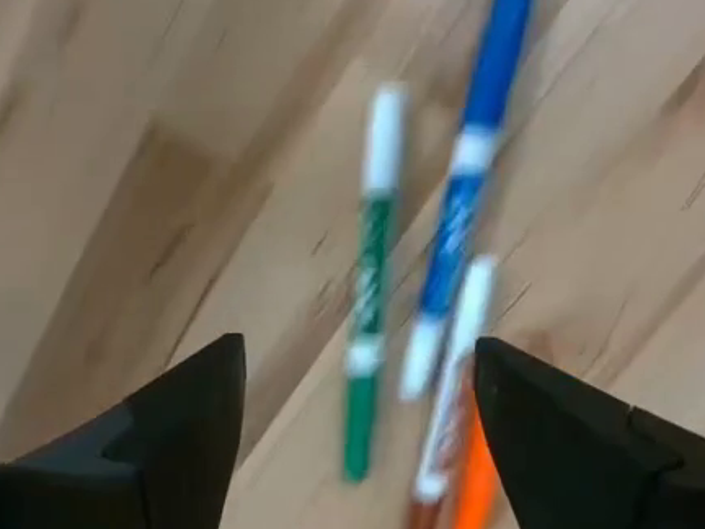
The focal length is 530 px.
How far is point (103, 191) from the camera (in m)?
0.170
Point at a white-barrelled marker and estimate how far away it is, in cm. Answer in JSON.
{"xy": [449, 389], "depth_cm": 18.1}
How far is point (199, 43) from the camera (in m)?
0.156
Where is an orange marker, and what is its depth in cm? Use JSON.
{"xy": [469, 500], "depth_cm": 19.5}
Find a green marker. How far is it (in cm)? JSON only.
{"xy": [366, 284], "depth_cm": 16.8}
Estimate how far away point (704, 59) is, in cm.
15.4
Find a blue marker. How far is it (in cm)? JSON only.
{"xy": [474, 137], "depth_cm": 15.3}
